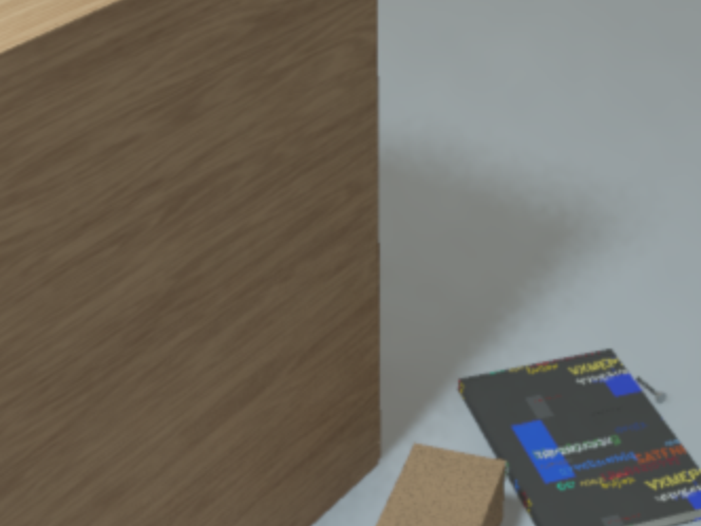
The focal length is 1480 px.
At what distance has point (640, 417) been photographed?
1.335m

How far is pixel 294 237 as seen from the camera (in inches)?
42.71

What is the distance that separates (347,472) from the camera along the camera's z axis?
4.157 ft

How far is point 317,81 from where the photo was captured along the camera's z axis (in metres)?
1.044

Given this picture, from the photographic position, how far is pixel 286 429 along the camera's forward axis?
1163 millimetres

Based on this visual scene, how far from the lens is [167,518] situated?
42.12 inches

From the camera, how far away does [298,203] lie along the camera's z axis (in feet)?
3.527
